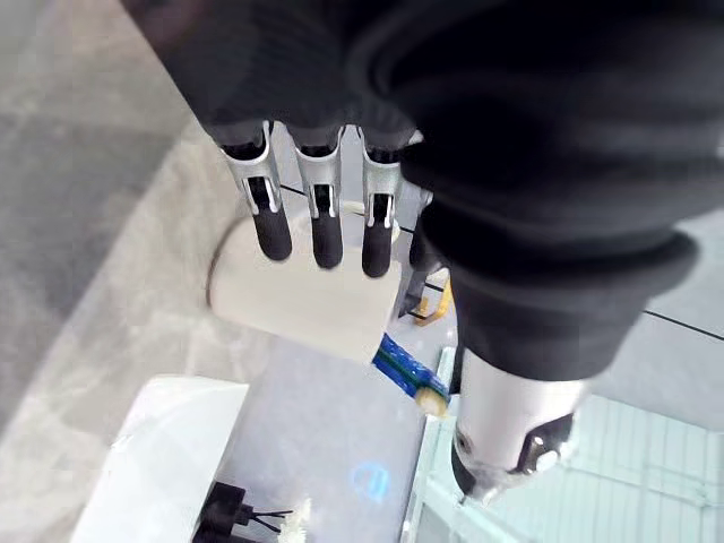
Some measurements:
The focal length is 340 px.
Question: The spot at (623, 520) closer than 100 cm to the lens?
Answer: Yes

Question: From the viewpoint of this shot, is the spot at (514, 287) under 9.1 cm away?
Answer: Yes

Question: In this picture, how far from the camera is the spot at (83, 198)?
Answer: The camera sees the spot at (83, 198) at a depth of 10.4 cm.

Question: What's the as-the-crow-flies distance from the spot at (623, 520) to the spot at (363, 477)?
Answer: The distance of the spot at (623, 520) from the spot at (363, 477) is about 47.9 cm.

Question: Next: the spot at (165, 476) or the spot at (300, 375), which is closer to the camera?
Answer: Looking at the spot at (165, 476) and the spot at (300, 375), the camera sits closer to the spot at (165, 476).

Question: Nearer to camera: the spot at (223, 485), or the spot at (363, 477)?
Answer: Of the spot at (223, 485) and the spot at (363, 477), the lower depth value goes to the spot at (223, 485).

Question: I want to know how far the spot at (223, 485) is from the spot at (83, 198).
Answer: Measured point to point, the spot at (223, 485) and the spot at (83, 198) are 45.5 cm apart.

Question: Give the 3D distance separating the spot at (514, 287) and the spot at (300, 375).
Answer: A straight line from the spot at (514, 287) to the spot at (300, 375) would be 53.4 cm long.

